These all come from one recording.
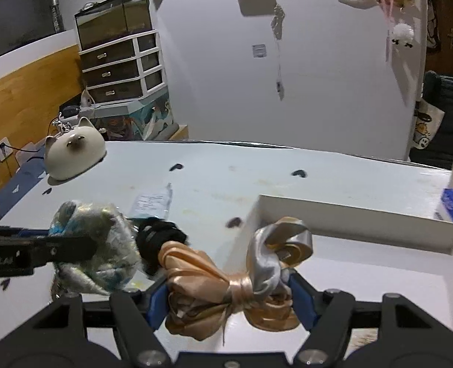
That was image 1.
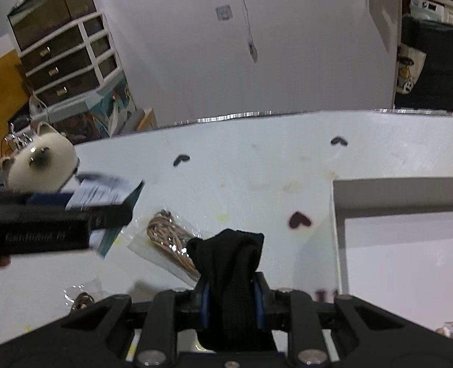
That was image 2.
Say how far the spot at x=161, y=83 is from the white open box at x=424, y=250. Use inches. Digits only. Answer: 45.0
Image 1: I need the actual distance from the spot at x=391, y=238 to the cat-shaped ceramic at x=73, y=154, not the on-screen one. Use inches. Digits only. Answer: 27.7
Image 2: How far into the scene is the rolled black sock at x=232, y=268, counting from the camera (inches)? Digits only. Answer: 4.7
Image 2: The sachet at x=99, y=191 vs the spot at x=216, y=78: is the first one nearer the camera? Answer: Yes
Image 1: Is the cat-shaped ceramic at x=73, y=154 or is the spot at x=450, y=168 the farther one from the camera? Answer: spot at x=450, y=168
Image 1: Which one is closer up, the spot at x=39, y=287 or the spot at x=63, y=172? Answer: spot at x=39, y=287
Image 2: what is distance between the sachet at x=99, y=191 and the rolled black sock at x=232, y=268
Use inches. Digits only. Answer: 5.5
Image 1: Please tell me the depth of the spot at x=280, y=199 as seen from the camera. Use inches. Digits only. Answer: 15.2
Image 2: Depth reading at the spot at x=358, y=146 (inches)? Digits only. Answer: 15.7
